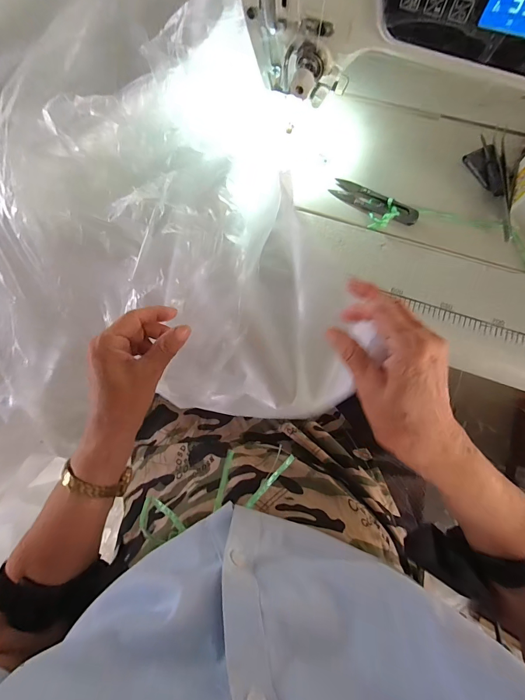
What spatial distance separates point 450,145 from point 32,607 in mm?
598

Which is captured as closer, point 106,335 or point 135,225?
point 106,335

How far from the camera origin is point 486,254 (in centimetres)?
34.7

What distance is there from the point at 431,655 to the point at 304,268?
27.7cm

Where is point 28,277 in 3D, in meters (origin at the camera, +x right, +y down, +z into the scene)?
(-0.264, -0.082, 0.380)

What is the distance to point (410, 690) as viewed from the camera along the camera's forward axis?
167 mm

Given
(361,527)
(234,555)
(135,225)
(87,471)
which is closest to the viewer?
(234,555)

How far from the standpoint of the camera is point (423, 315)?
33.6 cm

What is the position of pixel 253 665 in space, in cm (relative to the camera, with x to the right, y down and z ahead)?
(-0.5, 16.9, 18.0)

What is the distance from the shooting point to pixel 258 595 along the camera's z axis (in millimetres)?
202

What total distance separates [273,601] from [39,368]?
40.9 centimetres

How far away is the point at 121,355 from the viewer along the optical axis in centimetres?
28.0

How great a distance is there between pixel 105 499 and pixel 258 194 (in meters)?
0.323

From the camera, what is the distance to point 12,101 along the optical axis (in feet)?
1.114

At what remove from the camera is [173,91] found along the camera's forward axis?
13.12 inches

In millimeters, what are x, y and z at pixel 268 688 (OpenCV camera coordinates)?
(3, 176, 175)

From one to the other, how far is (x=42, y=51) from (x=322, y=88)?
12.39 inches

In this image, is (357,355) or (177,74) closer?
(357,355)

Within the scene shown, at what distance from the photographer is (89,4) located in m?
0.410

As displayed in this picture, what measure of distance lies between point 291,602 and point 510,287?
0.342 m

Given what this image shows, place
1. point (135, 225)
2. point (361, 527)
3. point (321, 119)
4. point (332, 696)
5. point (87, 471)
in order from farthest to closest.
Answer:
point (321, 119) > point (361, 527) > point (135, 225) > point (87, 471) > point (332, 696)

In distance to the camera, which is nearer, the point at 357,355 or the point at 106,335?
the point at 357,355

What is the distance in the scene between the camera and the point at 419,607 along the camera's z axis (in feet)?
0.637
